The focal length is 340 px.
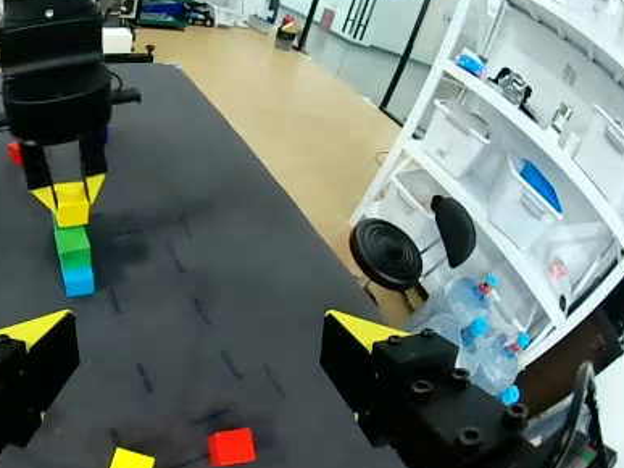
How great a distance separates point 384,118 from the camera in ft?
10.535

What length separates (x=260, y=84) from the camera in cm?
261.0

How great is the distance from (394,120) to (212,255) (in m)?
3.219

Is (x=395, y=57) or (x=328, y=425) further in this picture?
(x=395, y=57)

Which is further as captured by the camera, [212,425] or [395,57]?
[395,57]

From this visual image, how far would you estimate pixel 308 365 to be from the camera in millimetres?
352

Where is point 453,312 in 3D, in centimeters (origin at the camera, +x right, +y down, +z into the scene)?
(50.9, 27.4, 110.1)

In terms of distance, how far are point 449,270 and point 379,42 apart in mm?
2664

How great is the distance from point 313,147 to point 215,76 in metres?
1.027

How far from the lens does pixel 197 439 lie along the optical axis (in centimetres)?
25.0

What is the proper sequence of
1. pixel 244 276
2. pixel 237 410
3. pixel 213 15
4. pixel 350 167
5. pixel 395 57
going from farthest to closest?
pixel 213 15
pixel 395 57
pixel 350 167
pixel 244 276
pixel 237 410

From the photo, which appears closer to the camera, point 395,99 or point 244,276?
point 244,276

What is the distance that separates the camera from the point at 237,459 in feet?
0.753

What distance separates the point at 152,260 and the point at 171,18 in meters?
3.496

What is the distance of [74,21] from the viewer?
0.435 feet

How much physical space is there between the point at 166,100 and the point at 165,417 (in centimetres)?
58.0

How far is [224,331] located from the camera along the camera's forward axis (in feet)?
1.103

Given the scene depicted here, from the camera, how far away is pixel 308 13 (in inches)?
135.14

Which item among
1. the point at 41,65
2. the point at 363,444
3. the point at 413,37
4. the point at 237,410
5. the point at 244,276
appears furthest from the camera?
the point at 413,37

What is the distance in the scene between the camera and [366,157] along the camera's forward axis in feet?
8.015

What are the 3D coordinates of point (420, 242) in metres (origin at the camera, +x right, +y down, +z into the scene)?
(0.491, 0.048, 1.483)

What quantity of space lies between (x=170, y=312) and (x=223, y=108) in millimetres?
2058

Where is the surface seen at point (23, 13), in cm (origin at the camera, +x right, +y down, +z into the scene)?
(-15.4, -12.6, 10.9)
